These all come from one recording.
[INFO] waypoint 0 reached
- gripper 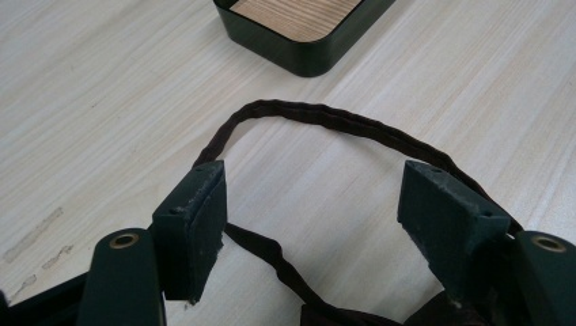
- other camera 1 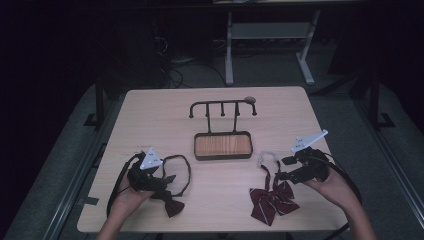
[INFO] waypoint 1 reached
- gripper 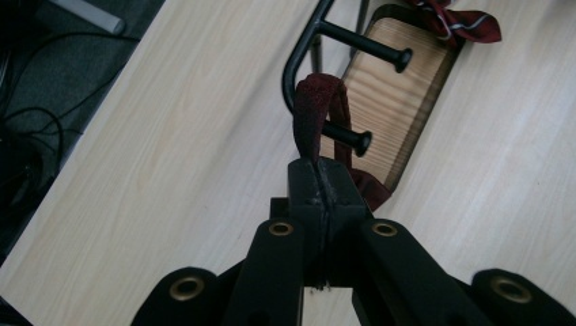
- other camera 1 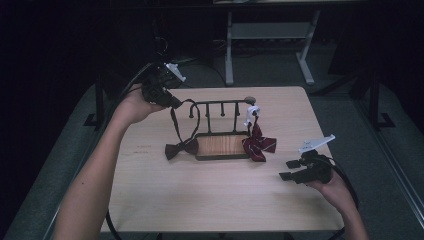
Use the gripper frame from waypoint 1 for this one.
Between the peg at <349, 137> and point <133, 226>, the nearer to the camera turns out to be the peg at <349, 137>.
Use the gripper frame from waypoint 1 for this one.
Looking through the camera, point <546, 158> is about 294 mm away.
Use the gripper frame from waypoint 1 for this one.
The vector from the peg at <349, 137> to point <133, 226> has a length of 325 mm.
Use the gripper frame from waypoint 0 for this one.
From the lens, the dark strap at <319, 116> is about 183 mm away.
